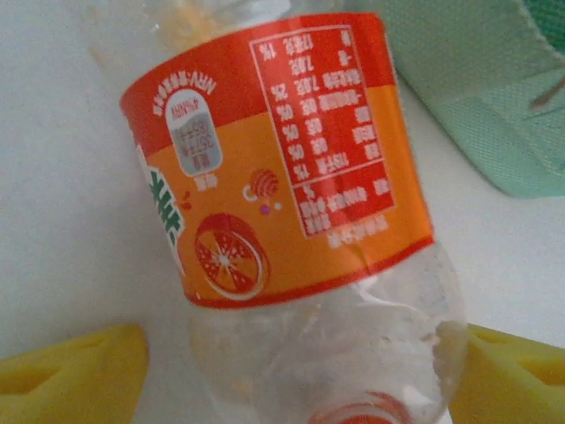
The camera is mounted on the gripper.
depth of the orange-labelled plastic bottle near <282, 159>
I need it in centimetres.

5.9 centimetres

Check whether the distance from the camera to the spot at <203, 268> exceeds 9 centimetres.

no

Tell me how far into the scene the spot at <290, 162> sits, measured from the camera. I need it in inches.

2.3 inches

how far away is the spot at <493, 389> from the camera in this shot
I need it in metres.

0.068 metres

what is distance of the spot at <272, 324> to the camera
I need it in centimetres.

6.7 centimetres

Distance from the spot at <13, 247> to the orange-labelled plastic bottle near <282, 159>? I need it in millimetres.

75 millimetres

